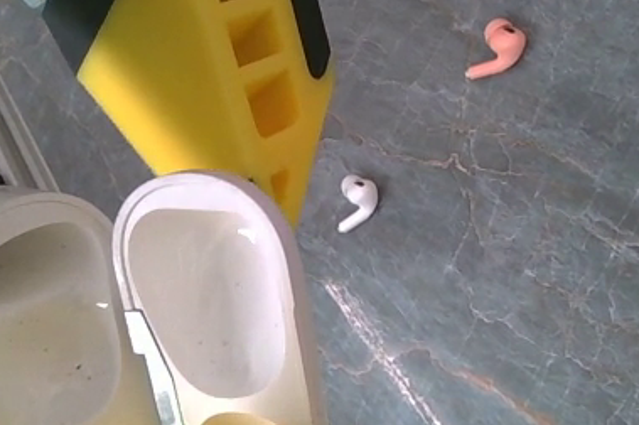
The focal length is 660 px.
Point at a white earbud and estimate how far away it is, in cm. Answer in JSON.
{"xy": [361, 189], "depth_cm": 34.0}
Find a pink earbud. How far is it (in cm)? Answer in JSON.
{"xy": [508, 41], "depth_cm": 30.2}
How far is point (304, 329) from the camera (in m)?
0.081
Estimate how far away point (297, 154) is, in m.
0.119
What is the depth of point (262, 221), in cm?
8.0
